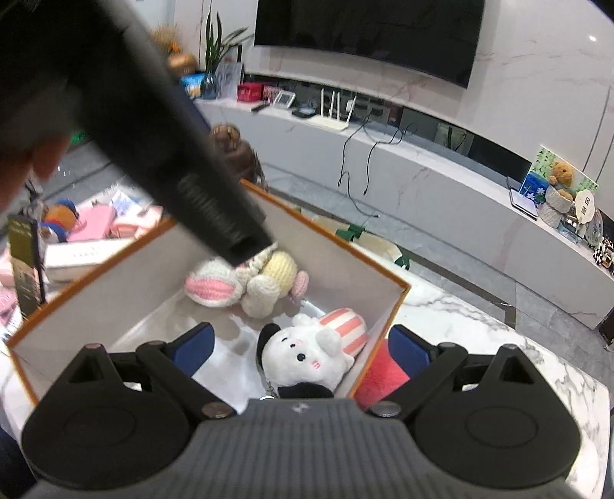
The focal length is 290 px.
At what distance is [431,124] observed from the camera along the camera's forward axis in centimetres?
124.1

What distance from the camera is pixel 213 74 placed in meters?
1.58

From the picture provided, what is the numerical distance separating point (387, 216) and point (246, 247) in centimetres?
131.8

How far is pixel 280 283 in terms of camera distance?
0.28m

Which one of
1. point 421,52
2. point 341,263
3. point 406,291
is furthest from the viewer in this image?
point 421,52

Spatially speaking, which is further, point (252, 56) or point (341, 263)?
point (252, 56)

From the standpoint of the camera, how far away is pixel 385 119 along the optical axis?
1317 mm

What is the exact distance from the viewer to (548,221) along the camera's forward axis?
937 mm

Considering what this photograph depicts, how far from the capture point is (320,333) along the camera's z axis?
0.25 m

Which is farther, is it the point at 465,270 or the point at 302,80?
the point at 302,80

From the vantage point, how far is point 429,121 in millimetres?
1236

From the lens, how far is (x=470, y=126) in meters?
1.09

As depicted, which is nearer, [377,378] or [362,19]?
[377,378]

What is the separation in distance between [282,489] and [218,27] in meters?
2.01

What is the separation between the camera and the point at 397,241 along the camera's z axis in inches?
46.91

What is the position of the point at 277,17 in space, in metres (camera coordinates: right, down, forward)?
(-0.141, -1.320, 1.167)

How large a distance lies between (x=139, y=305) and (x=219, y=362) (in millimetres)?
104

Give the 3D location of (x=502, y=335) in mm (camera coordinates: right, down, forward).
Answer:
(314, 123, 359)

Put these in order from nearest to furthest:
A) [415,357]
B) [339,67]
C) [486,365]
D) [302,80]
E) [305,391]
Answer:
[486,365], [415,357], [305,391], [339,67], [302,80]

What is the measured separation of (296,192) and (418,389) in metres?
1.39

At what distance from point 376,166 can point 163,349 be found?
1.29 meters

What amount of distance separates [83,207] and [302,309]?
501 mm

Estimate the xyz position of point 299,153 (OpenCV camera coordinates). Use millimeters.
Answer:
(-18, -541, 1429)
